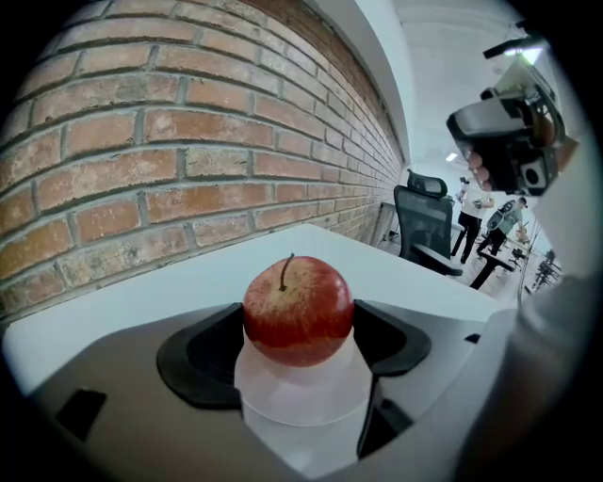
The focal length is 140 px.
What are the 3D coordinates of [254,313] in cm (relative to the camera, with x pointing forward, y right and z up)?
(8.9, -3.1, -5.2)

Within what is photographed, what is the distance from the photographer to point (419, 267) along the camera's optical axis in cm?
24.5

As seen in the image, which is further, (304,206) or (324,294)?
(304,206)

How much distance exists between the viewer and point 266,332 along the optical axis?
8.3 centimetres

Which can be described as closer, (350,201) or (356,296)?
(356,296)

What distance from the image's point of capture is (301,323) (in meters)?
0.080

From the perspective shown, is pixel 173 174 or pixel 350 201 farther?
pixel 350 201

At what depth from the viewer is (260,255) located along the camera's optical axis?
0.821ft

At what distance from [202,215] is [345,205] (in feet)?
1.840

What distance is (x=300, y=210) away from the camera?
0.394m

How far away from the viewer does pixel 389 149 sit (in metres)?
1.006

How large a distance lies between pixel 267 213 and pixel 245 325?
0.831 feet

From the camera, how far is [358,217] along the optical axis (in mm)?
819

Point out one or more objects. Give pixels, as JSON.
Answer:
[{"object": "plate", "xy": [300, 400]}]

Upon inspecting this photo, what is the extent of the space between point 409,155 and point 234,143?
2.386 m

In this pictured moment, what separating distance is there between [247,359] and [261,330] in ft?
0.179

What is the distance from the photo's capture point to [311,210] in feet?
1.425

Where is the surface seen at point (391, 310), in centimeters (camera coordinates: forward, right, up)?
(7.6, 5.8, -4.6)
